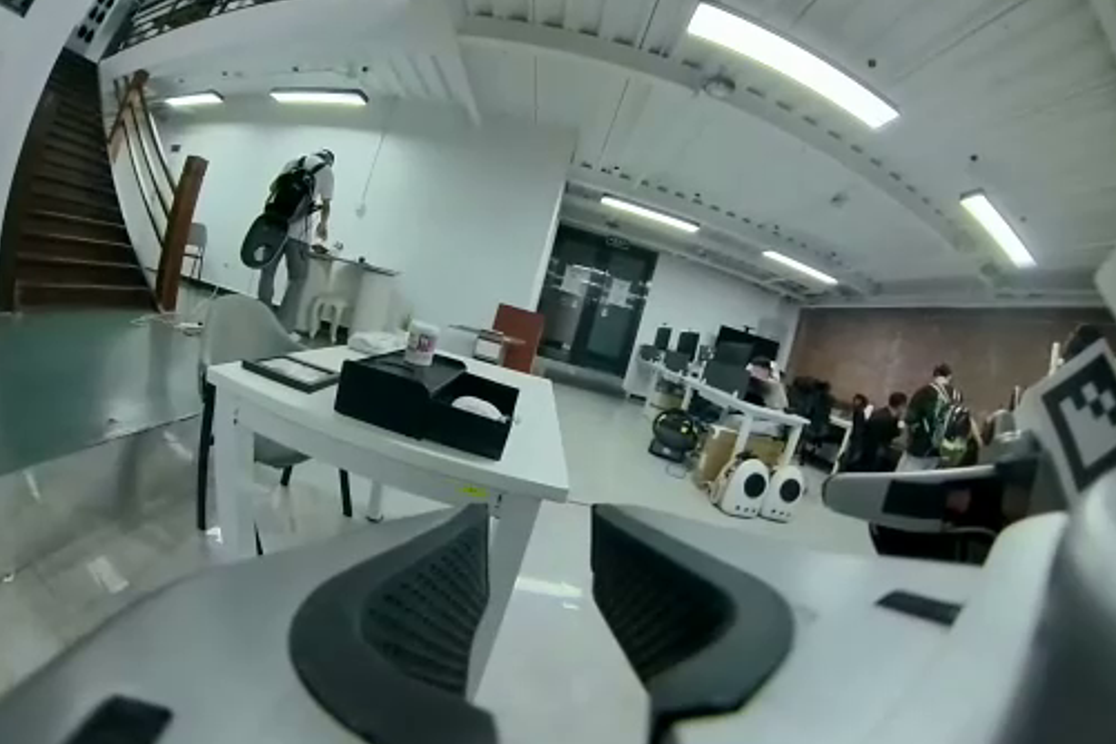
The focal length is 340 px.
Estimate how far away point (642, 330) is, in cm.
466.1
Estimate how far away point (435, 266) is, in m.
3.212
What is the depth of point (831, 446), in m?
3.878
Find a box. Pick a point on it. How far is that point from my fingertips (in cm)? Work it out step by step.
Where the fingertips would meet: pixel (568, 495), depth: about 11.0 cm
Box: pixel (424, 397), depth: about 45.6 cm
Ahead = object depth - fingertip depth = 45.6 - 11.0 = 34.6 cm
Right of the fingertips: about -17.9 cm
Down from the fingertips: about 2.7 cm
Distance = sqrt(ahead^2 + right^2 + down^2) = sqrt(34.6^2 + (-17.9)^2 + 2.7^2) = 39.0 cm
